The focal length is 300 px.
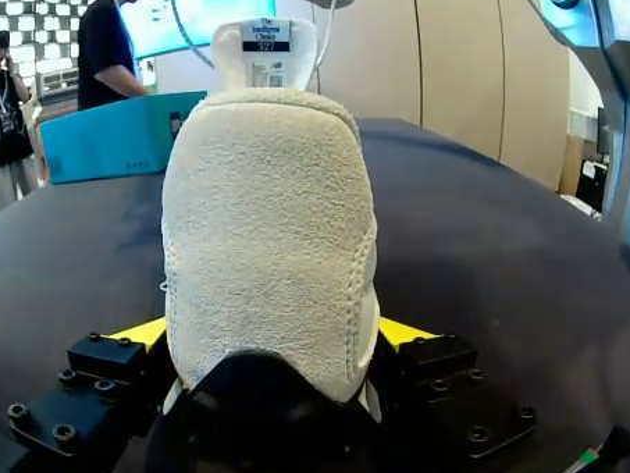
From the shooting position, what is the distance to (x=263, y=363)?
2.71 inches

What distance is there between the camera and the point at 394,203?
31.8 cm

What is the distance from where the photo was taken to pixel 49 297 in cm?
15.8

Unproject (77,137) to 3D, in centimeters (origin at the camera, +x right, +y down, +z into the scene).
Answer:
(-44.8, -18.2, 40.0)

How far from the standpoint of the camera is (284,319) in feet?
0.245

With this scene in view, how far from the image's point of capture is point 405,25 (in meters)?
1.710

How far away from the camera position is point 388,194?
13.54 inches

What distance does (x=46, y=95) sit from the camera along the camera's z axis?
176.8 cm

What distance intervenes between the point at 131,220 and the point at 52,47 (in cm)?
678.1

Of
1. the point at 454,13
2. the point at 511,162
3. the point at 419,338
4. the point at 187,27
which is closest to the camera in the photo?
the point at 419,338

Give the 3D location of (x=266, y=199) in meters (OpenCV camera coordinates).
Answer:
(-0.012, -0.009, 0.072)

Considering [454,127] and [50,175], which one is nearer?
[50,175]

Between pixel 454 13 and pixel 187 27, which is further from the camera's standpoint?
pixel 454 13

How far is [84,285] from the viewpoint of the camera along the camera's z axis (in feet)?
0.587

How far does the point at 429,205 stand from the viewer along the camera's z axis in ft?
1.028

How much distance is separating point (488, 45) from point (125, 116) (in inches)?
100.72

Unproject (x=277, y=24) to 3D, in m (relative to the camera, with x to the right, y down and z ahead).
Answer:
(-0.021, -0.143, 0.160)

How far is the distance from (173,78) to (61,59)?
14.569 ft

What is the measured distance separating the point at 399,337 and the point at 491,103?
102.76 inches

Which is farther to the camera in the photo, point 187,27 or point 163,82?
point 163,82

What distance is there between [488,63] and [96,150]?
2605 millimetres

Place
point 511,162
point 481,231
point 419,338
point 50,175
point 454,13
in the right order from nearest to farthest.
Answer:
point 419,338 < point 481,231 < point 50,175 < point 454,13 < point 511,162

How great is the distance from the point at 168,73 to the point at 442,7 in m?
2.497
